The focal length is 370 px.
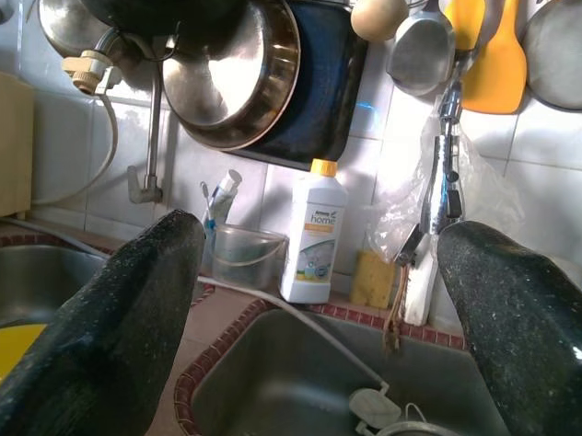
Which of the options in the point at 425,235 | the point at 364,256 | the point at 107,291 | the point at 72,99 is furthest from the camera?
the point at 72,99

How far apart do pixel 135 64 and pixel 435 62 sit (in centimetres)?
47.9

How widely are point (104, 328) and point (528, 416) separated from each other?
0.245 feet

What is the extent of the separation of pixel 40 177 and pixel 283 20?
610 mm

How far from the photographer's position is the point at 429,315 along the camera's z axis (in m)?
0.577

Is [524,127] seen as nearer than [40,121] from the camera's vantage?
Yes

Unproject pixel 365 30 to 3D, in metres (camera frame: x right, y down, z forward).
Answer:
(0.110, -0.277, 0.539)

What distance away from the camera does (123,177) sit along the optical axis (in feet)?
2.419

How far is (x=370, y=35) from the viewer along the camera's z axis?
21.39 inches

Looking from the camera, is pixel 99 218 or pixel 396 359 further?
pixel 99 218

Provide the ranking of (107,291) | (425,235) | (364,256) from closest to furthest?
(107,291), (425,235), (364,256)

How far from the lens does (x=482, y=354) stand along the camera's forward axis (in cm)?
8.2

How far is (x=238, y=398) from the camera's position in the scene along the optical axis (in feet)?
1.681

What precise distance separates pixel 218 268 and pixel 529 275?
54.9 centimetres

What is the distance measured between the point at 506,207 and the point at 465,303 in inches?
17.28

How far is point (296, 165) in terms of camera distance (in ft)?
2.085

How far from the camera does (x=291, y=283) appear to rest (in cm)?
57.7

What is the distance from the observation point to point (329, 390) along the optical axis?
23.13 inches

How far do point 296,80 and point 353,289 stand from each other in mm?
353

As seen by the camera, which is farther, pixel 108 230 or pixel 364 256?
pixel 108 230

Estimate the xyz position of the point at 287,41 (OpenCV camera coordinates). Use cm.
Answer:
(-0.4, -26.6, 55.1)

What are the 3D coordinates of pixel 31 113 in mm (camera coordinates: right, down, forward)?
(-521, -210, 737)

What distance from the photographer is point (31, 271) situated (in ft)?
2.217
